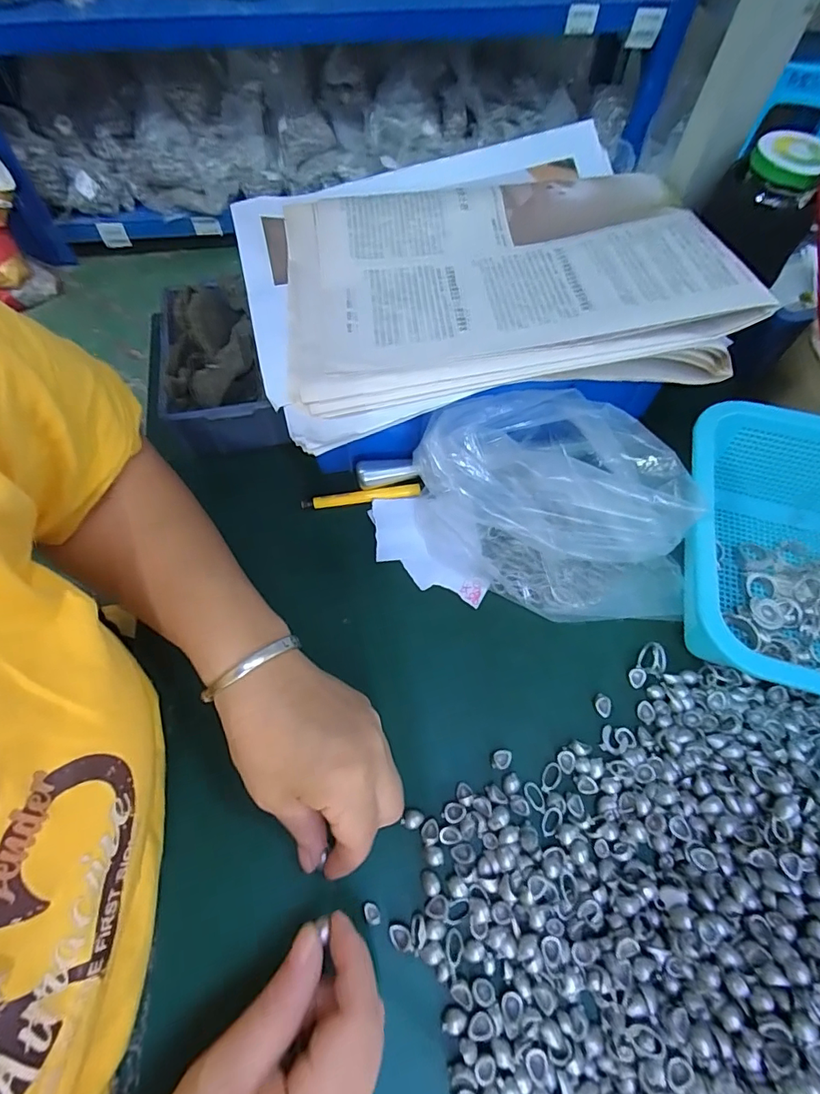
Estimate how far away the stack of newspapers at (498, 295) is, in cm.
32.5
